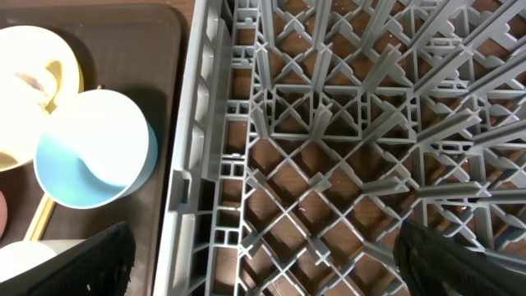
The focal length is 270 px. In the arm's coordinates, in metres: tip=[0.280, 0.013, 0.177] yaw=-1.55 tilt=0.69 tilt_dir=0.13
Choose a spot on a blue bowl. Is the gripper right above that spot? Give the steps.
Blue bowl: pixel (91, 152)
Going straight down, the gripper lands at: (278, 226)
Offset right in the image ≈ -0.212 m
Offset up in the image ≈ 0.079 m
Image right, in the arm's axes = (cos(yaw), sin(yaw)) = (cos(-1.55), sin(-1.55)) = (0.021, -1.000)
Image up, in the arm's axes = (-sin(yaw), cos(yaw)) = (1.000, 0.021)
Move = offset right × image right + offset up × image up = -0.212 × (0.021, -1.000) + 0.079 × (1.000, 0.021) = (0.075, 0.214) m
Target = tip + move = (0.280, 0.013) + (0.075, 0.214) = (0.355, 0.227) m
Length of the move = √(0.075² + 0.214²) = 0.227 m
Lined up (within 0.02 m)? 0.227 ≥ 0.02, so no
